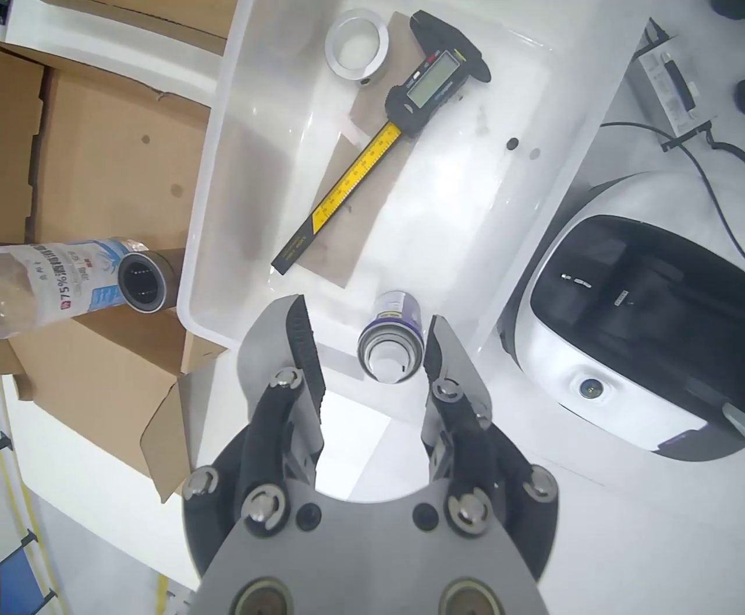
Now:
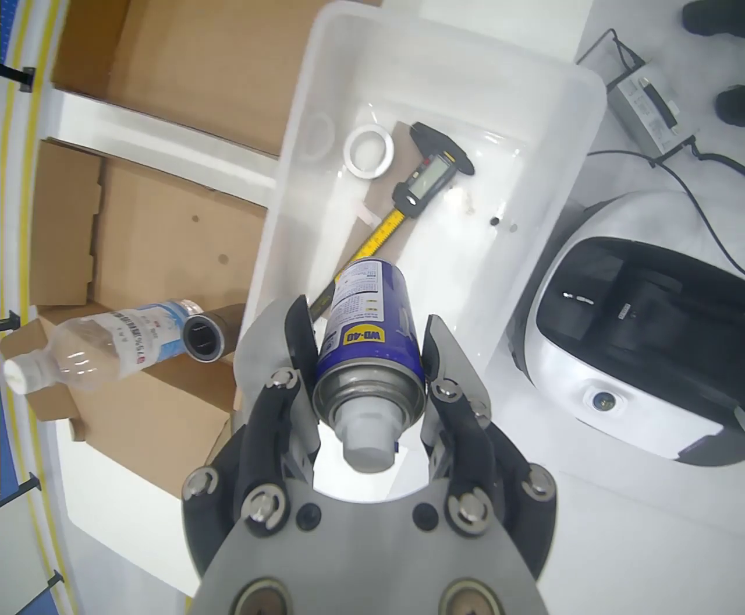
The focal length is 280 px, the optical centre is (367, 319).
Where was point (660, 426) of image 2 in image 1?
[647, 418]
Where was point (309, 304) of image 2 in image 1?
[279, 251]
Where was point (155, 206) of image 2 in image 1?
[101, 124]
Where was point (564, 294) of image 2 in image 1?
[562, 276]
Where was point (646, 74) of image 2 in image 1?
[669, 50]
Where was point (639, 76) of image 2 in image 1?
[661, 51]
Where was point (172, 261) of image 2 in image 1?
[118, 192]
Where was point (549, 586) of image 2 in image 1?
hidden
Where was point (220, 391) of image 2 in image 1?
[167, 350]
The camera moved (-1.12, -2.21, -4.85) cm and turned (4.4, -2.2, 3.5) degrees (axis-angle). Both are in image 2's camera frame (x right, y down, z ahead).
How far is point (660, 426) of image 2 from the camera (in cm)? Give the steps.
Match in image 1: (647, 418)
Lens distortion: too large to triangulate
Depth ≈ 60.7 cm
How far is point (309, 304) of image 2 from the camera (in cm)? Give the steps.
Match in image 1: (279, 251)
Lens distortion: small
With the camera's turn undone = (279, 251) rotated by (-4.4, 2.2, -3.5) degrees = (289, 279)
Disparity in y = 279 − 304 = -25 px
Pixels from centre = 279 − 319 = -40 px
Depth = (focal length × move down − pixels from centre × move ahead) / disparity = (280 × (-2.21) − (-40) × (-4.85)) / (-25) = (-618.8 − 194) / (-25) = -812.8 / (-25) = 32.5 cm
